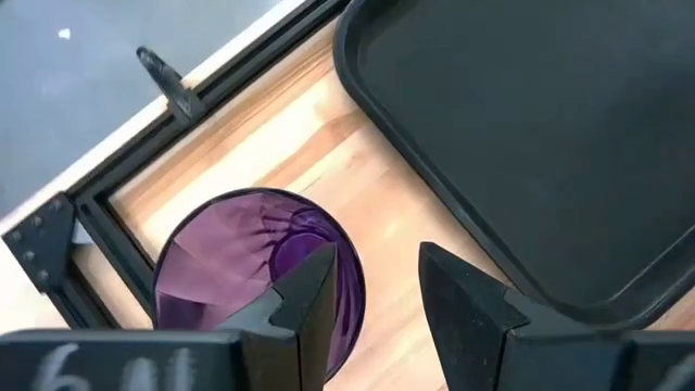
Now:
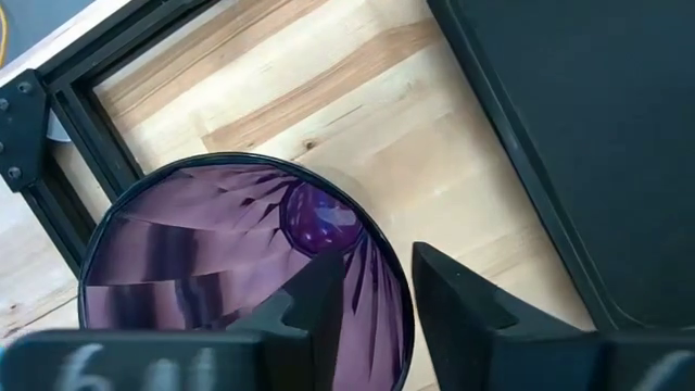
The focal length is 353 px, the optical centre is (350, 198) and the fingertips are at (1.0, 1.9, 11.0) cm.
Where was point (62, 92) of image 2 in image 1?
[85, 205]
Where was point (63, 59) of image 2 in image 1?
[87, 179]
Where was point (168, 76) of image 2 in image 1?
[169, 180]
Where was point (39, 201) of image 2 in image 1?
[62, 299]
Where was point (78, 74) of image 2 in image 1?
[99, 189]
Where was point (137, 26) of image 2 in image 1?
[145, 147]
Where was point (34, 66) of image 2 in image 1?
[64, 188]
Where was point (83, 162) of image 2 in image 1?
[102, 258]
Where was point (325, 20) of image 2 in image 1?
[284, 121]
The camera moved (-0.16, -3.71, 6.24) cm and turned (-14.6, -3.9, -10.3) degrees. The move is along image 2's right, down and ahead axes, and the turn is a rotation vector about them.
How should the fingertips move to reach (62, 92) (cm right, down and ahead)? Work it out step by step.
In image 1: (85, 205)
Lens distortion: small
Without the rotation = (85, 205) rotated by (14.6, 3.9, 10.3) degrees = (121, 70)
Disparity in x = 121 - 62 = 59 px
Pixels from centre = 121 - 350 = -229 px
Depth = (focal length * move right - pixels from centre * move ahead) / disparity = (353 * (-0.16) - (-229) * 6.24) / 59 = (-56.48 - (-1428.96)) / 59 = 1372.48 / 59 = 23.3 cm
Right of the camera ~ -19.3 cm
Down from the camera ~ -7.0 cm
From the fingertips = (right, down, depth) - fingertips = (-19.3, -7.0, 23.3) - (1.0, 1.9, 11.0) = (-20.3, -8.9, 12.3) cm
If I closed now, would that point be between the fingertips? no
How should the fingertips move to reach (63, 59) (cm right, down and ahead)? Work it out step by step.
In image 1: (87, 179)
Lens distortion: small
Without the rotation = (87, 179) rotated by (14.6, 3.9, 10.3) degrees = (123, 42)
Disparity in x = 123 - 63 = 60 px
Pixels from centre = 123 - 350 = -227 px
Depth = (focal length * move right - pixels from centre * move ahead) / disparity = (353 * (-0.16) - (-227) * 6.24) / 60 = (-56.48 - (-1416.48)) / 60 = 1360 / 60 = 22.7 cm
Right of the camera ~ -18.7 cm
Down from the camera ~ -9.1 cm
From the fingertips = (right, down, depth) - fingertips = (-18.7, -9.1, 22.7) - (1.0, 1.9, 11.0) = (-19.7, -11.0, 11.7) cm
If I closed now, would that point be between the fingertips? no
